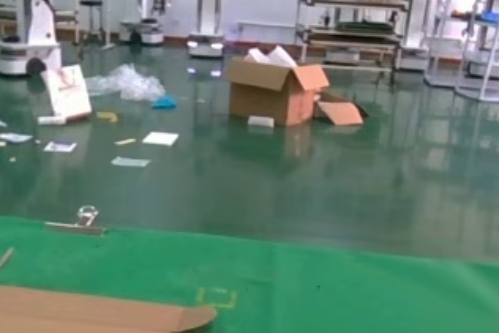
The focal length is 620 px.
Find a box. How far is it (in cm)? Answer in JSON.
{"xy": [278, 93], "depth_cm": 395.3}
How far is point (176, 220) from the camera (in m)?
2.74
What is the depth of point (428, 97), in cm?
488.5
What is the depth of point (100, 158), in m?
3.35
